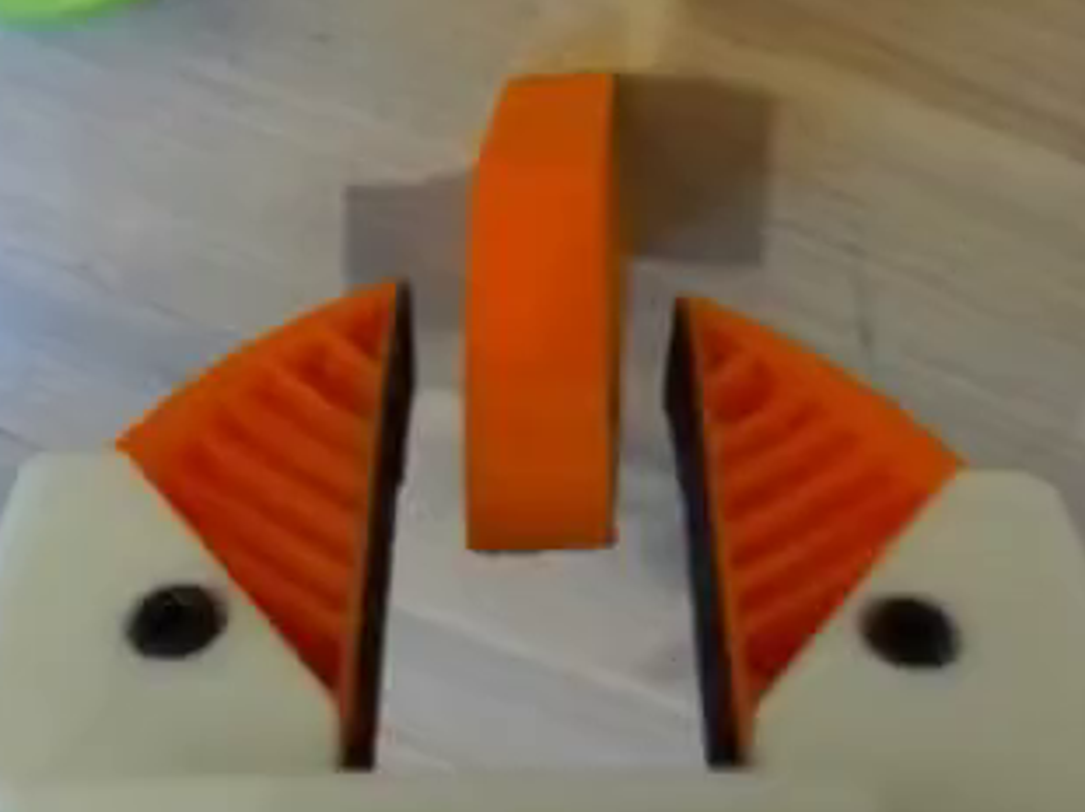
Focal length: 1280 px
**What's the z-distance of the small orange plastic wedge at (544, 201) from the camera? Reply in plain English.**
Seen from the camera, the small orange plastic wedge at (544, 201) lies at a depth of 18.6 cm.

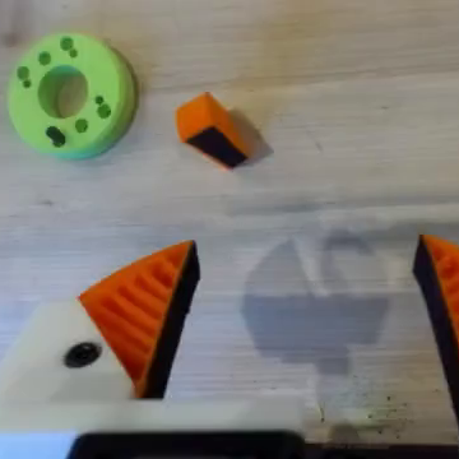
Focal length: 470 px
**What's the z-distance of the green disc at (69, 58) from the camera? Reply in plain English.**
Seen from the camera, the green disc at (69, 58) lies at a depth of 32.7 cm.

